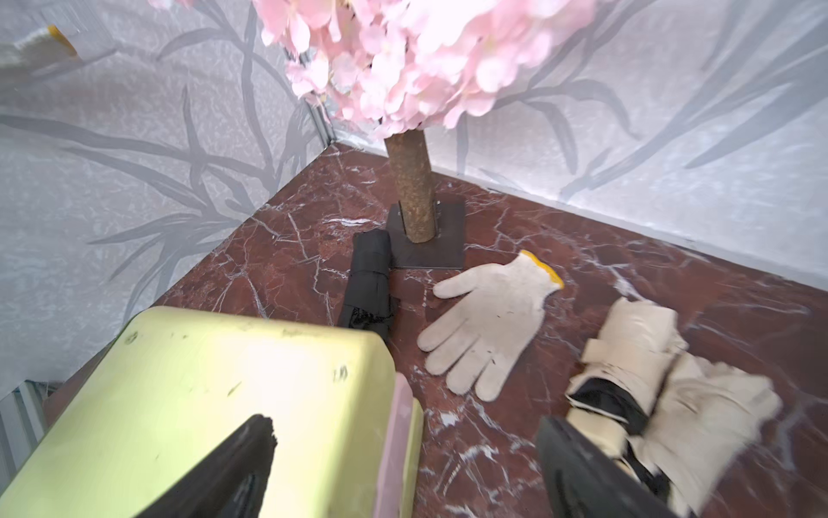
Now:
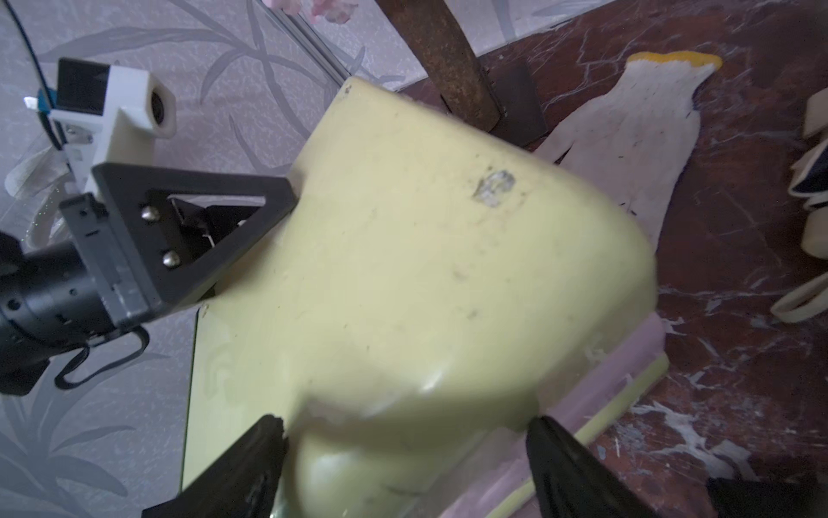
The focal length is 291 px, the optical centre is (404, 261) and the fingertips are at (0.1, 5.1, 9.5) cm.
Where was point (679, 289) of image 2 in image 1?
[502, 428]
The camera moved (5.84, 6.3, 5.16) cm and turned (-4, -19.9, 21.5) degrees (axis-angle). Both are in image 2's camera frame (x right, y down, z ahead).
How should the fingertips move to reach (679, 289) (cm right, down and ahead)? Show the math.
Match in image 1: (502, 428)
Lens distortion: small, but non-square pixels can throw off triangulation
Depth ≈ 22.5 cm
Right of the camera ≈ 21.4 cm
Down from the camera ≈ 2.0 cm
Offset = (right, down, depth) − fingertips = (21.4, 2.0, 22.5) − (0.1, 5.1, 9.5) = (21.3, -3.1, 13.0) cm
Between the fingers? no
